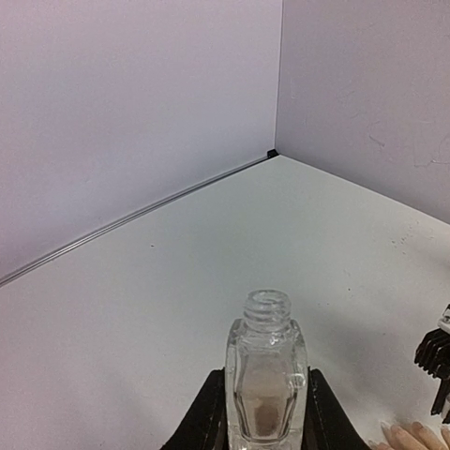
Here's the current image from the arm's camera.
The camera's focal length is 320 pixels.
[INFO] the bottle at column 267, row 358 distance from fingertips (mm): 21
